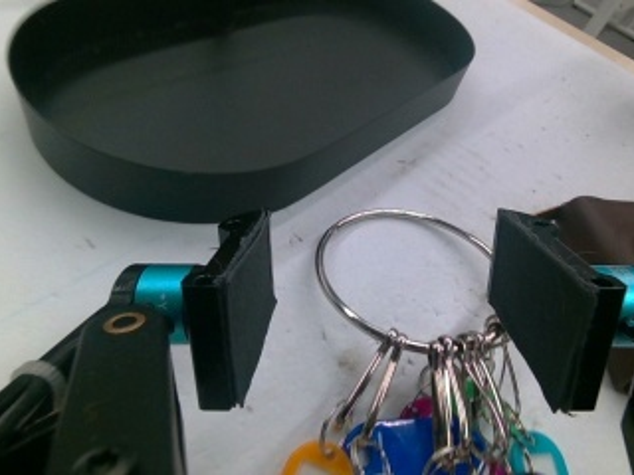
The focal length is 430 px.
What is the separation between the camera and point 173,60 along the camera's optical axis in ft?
0.840

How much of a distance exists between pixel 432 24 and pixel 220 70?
18.0 centimetres

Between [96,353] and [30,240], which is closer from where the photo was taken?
[96,353]

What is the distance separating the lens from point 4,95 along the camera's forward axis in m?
0.211

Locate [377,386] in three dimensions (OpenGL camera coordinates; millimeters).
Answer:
(23, -56, -158)

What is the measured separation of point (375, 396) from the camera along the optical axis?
0.143 metres

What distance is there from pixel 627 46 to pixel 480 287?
310.3cm

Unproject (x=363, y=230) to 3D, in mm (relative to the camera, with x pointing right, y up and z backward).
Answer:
(23, 3, -206)

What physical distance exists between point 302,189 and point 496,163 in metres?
0.140

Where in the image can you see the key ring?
(407, 270)

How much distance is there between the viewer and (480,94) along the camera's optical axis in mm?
321

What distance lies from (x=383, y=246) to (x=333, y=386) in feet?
0.241

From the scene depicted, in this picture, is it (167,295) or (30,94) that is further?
(30,94)

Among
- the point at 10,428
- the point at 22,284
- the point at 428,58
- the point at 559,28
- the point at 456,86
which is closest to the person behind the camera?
the point at 10,428

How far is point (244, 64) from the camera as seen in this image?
0.271 metres

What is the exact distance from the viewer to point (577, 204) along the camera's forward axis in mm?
218

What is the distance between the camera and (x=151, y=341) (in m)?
0.068

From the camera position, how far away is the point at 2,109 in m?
0.205
